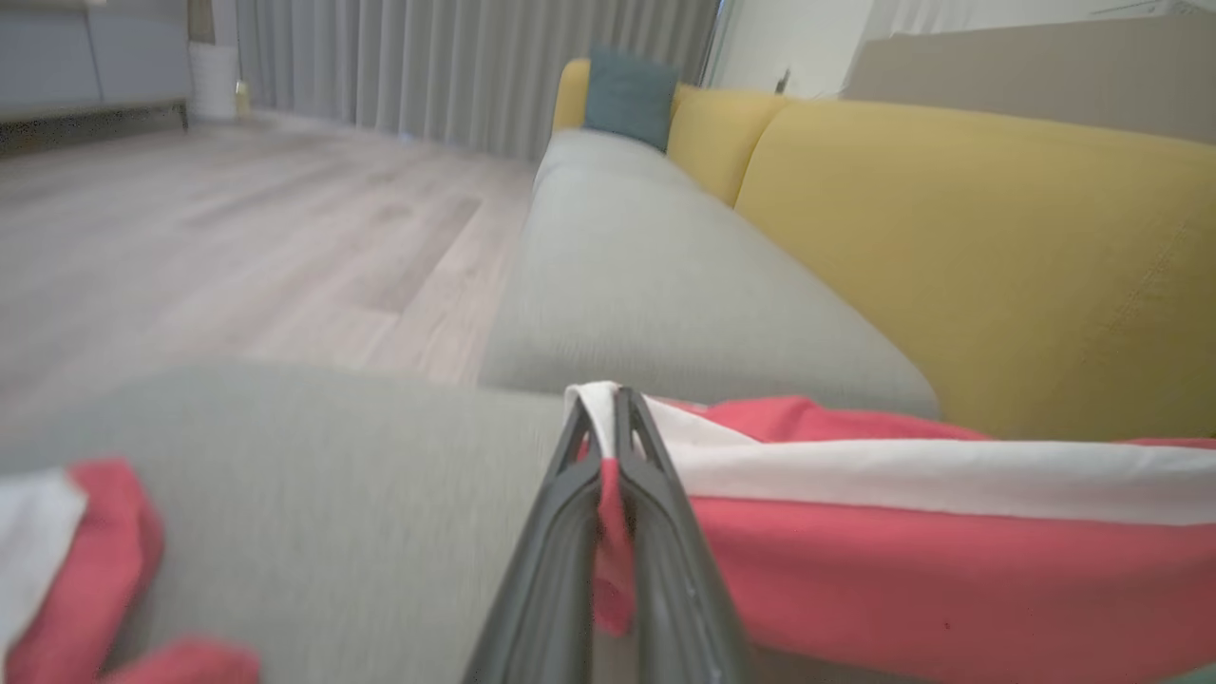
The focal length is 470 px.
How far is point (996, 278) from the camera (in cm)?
56.8
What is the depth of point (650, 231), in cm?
78.1
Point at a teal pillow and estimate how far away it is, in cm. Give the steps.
Location: (631, 84)
Endpoints: (588, 85), (670, 110)
Size in pixels = √((670 - 588)² + (110 - 85)²) = 86 px
Actual size ≈ 43.0 cm
Depth = focal length × actual size / size in pixels = 470 × 43.0 / 86 = 235.0 cm
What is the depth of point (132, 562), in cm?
15.4
